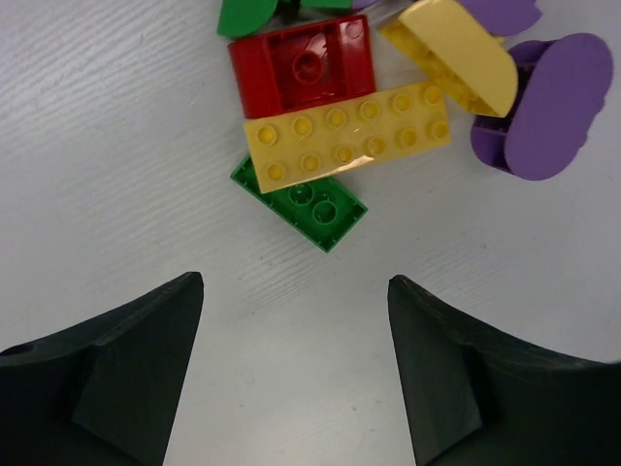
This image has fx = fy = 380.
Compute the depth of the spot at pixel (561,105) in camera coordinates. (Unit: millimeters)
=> Roughly 165 mm from the viewpoint.
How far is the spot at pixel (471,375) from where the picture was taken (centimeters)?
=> Depth: 7.3 cm.
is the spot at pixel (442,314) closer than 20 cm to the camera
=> yes
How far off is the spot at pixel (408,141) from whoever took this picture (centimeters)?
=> Somewhere near 17.8 cm.
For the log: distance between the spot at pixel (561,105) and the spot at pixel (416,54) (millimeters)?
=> Just about 67 mm.
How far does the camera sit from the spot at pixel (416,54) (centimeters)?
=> Depth: 17.1 cm.
